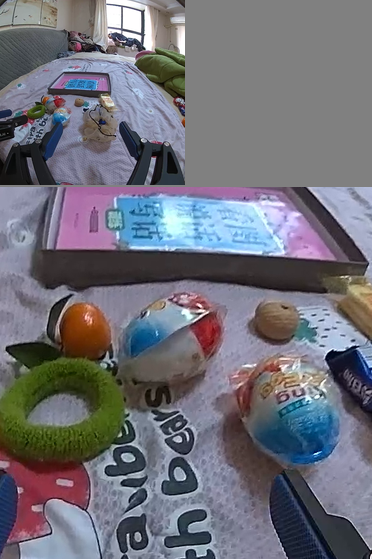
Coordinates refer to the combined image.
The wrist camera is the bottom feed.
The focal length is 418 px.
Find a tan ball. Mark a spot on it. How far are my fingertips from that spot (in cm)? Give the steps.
Where the fingertips would meet: at (147, 474), depth ≈ 13.1 cm
Tan ball: at (274, 320), depth ≈ 28.8 cm
Forward = object depth - fingertip depth = 28.8 - 13.1 = 15.7 cm
Right of the fingertips ≈ 9.1 cm
Down from the fingertips ≈ -6.7 cm
Distance = √(forward² + right² + down²) = √(15.7² + 9.1² + (-6.7)²) = 19.3 cm
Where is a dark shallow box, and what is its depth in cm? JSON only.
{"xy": [46, 227], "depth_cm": 34.3}
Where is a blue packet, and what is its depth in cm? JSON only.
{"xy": [361, 379], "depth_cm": 25.2}
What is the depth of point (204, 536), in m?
0.187
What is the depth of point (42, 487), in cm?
20.2
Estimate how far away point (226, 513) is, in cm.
19.4
